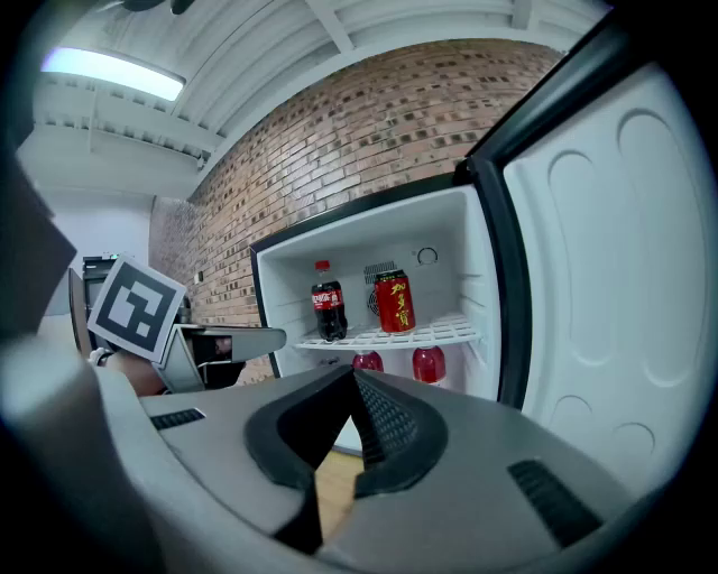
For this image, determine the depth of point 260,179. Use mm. ~849 mm
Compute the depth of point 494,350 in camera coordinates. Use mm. ~173 mm
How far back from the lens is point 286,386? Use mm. ~76 mm
